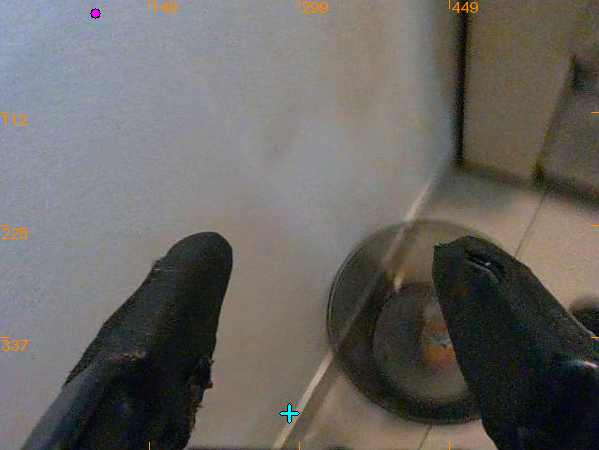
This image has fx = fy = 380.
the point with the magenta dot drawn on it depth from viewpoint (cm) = 17
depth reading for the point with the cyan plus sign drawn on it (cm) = 56
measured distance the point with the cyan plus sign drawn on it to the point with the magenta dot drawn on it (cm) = 54
